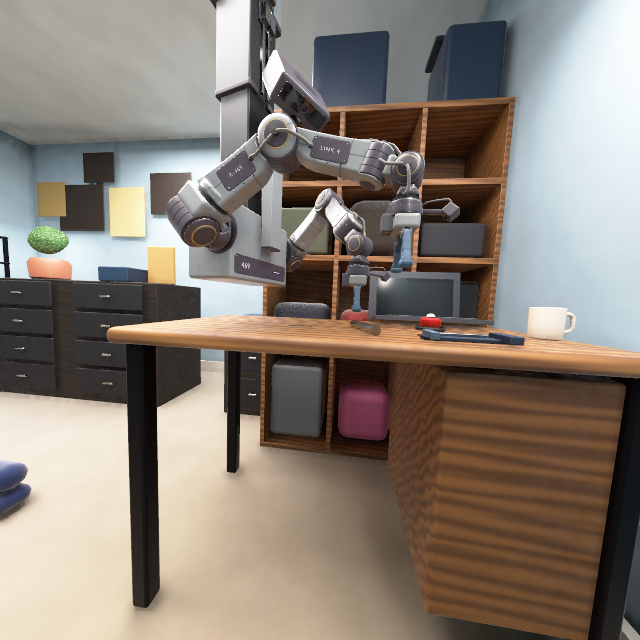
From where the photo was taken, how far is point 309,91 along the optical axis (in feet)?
2.04

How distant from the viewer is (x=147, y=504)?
23.76 inches

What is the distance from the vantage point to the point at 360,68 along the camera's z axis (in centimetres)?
118.5

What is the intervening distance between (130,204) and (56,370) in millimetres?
1903

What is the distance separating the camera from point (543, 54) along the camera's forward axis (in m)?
0.91

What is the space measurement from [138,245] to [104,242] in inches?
17.74

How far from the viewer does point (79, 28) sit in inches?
59.24

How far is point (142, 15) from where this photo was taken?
1421mm

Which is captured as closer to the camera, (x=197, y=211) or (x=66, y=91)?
(x=197, y=211)

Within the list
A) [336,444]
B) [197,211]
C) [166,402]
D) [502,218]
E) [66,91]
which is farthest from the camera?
[66,91]

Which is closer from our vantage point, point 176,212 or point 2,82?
point 176,212

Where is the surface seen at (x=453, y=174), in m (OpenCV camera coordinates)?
(0.863, -0.940, 1.467)

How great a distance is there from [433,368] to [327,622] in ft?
2.44

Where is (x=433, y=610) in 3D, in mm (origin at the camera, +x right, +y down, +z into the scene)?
(271, 694, 543)

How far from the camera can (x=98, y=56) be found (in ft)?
5.50

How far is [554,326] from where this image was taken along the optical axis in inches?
24.51

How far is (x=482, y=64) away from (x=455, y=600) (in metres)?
2.07

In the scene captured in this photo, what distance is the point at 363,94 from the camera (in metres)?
1.19

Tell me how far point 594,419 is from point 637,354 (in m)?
0.16

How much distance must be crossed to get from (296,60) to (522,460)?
255.1cm

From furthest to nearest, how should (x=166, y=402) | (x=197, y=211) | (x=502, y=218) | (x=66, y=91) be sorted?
(x=66, y=91), (x=166, y=402), (x=502, y=218), (x=197, y=211)

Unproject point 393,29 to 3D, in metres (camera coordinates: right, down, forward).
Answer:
(0.466, -1.842, 1.440)

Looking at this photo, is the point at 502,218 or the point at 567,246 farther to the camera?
the point at 502,218
